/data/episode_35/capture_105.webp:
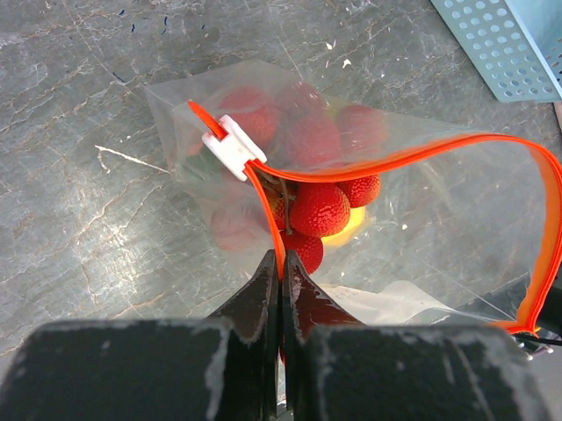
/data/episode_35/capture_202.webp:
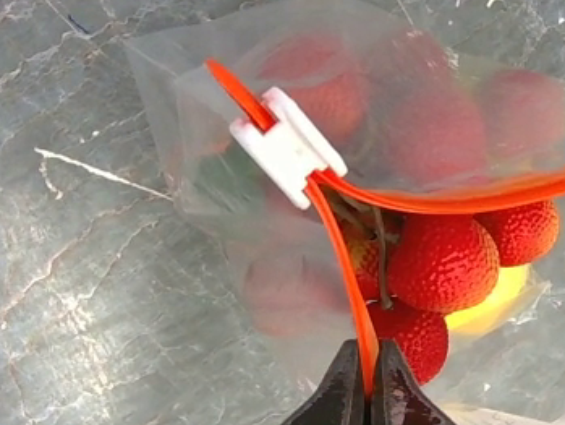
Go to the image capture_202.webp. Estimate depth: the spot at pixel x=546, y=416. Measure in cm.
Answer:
39.3
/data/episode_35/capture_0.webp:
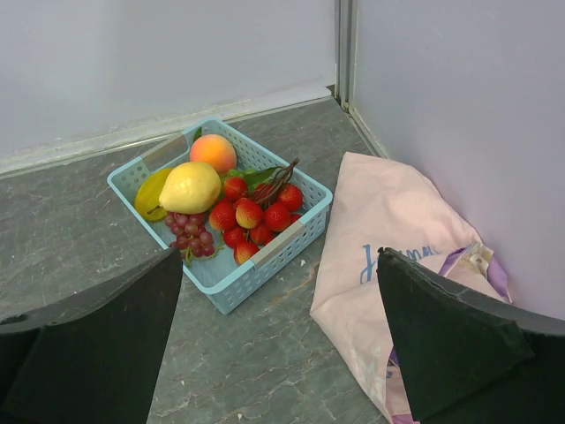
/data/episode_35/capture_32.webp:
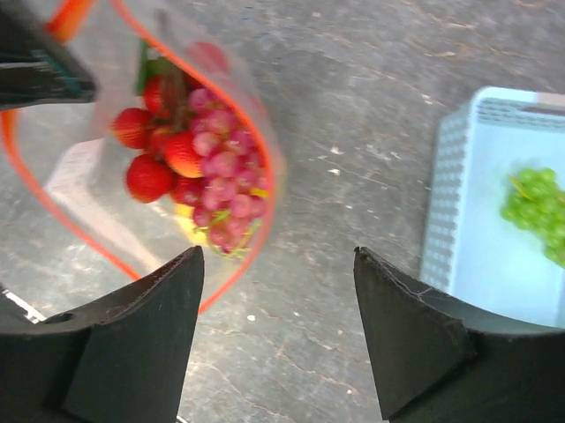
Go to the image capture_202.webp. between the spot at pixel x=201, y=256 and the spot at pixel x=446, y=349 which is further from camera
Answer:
spot at pixel x=201, y=256
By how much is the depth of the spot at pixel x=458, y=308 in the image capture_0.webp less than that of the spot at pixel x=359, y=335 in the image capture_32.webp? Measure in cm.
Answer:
34.4
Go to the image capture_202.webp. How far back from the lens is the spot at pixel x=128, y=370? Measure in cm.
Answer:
33.8
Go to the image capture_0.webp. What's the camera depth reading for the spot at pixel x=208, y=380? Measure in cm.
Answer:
39.9
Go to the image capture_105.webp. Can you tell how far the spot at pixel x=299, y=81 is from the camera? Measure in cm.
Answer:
34.1
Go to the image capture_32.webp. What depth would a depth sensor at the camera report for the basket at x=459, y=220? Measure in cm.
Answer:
34.2
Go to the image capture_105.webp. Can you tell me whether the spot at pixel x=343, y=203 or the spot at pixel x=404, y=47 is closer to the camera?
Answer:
spot at pixel x=343, y=203
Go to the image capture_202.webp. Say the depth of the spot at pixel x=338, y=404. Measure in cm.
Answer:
9.8
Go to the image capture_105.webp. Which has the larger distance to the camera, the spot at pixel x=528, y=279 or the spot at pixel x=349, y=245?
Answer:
spot at pixel x=528, y=279
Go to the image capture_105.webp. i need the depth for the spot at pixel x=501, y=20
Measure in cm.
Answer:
33.2
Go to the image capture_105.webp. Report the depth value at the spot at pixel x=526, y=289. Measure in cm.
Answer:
51.8
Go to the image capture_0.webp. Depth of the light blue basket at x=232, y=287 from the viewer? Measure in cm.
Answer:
40.8
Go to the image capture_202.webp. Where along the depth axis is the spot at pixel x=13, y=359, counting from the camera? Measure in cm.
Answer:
32.7
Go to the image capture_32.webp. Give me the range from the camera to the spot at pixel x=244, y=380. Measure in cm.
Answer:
42.1
